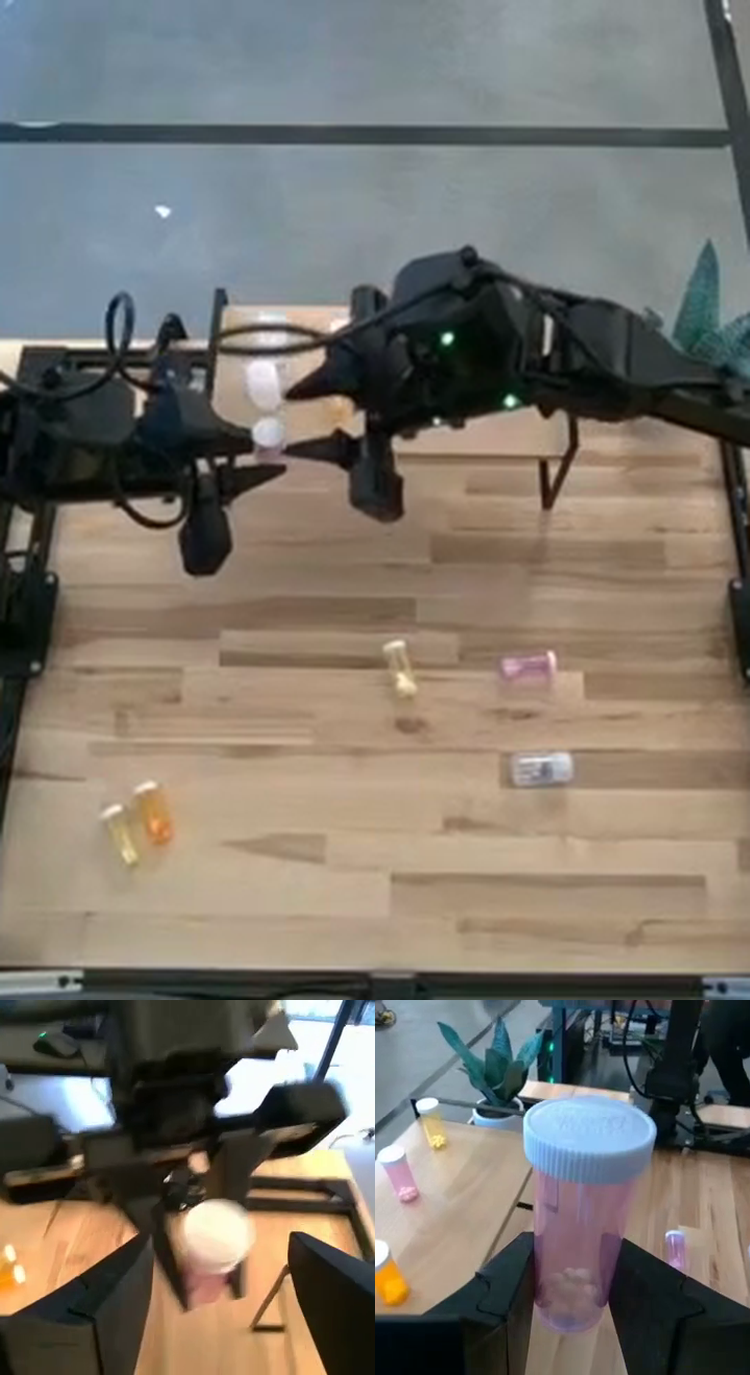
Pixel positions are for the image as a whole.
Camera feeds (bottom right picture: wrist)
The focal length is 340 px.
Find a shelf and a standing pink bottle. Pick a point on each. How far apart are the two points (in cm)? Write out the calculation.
Shelf: at (460, 1221), depth ≈ 35.6 cm
Standing pink bottle: at (398, 1172), depth ≈ 35.2 cm
Gap across the image ≈ 8.1 cm
Depth gap = 35.6 − 35.2 = 0.4 cm
Distance = √(gap across the image² + depth gap²) = √(8.1² + 0.4²) = 8.1 cm
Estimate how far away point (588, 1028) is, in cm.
252.4
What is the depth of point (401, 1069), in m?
2.88
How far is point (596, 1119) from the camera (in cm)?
7.5
